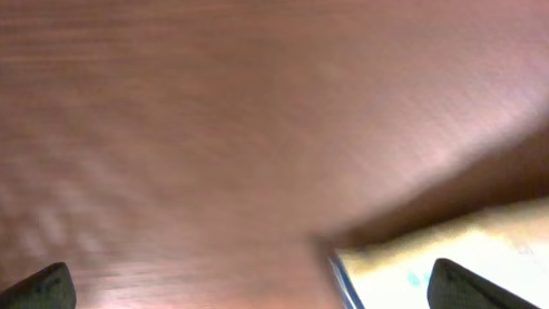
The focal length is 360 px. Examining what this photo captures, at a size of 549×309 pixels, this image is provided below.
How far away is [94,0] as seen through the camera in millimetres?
185

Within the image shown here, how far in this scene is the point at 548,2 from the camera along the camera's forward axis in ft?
0.612

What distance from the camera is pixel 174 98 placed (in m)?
0.204

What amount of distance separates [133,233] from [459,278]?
206 mm

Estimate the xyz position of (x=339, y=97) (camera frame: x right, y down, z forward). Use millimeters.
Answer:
(36, -32, 204)

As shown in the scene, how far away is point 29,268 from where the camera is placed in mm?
248

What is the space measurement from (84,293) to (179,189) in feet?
0.386

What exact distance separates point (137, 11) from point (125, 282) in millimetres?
183

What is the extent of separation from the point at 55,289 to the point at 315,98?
0.156 meters

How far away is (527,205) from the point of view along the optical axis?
0.228 m

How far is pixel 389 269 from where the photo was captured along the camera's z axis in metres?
0.215

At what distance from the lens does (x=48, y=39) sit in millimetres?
192

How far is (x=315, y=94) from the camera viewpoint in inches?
8.00

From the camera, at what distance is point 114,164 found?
0.219 metres

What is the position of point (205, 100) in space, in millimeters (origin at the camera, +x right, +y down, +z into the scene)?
(-40, -31, 204)

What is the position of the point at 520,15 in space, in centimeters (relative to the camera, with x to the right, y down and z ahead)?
(12.4, -7.1, 18.8)

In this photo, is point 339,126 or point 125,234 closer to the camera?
point 339,126

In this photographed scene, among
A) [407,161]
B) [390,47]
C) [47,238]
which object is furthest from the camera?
[47,238]

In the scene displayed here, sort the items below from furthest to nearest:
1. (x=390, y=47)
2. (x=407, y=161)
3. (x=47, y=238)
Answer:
(x=47, y=238) → (x=407, y=161) → (x=390, y=47)

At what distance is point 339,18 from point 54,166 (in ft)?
0.629

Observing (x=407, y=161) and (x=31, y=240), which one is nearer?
(x=407, y=161)

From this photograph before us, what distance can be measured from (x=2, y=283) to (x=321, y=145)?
0.252 metres

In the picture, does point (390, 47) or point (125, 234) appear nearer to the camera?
point (390, 47)
